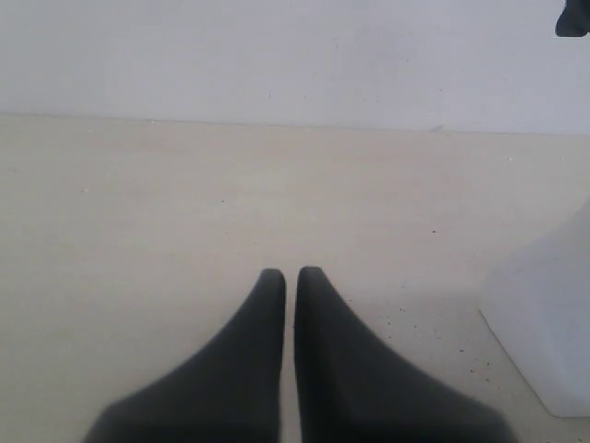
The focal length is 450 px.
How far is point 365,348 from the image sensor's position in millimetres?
81

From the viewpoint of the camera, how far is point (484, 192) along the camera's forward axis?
572 mm

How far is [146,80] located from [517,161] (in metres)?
0.539

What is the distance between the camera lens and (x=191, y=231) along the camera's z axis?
17.50 inches

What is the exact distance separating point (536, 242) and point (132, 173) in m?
0.453

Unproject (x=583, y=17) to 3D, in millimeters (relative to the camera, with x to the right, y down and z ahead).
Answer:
(159, -101, 251)

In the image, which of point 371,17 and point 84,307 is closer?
point 84,307

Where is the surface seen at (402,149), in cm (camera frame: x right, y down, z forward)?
(15.9, -7.6, 66.4)

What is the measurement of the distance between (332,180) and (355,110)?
0.185 m

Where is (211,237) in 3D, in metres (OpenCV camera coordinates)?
(-0.080, 0.035, 0.439)

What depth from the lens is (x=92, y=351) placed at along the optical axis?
317mm

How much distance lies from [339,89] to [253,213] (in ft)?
0.946

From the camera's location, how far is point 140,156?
565 mm

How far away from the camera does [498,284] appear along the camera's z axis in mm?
415

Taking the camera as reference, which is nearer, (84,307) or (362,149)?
(84,307)

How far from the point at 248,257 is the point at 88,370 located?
6.28 inches

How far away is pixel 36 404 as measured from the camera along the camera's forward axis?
0.279 meters

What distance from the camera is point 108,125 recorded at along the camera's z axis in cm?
63.4

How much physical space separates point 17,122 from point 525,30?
28.26 inches

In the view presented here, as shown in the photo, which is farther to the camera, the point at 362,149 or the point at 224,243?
the point at 362,149

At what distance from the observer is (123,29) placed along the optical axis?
0.586 m
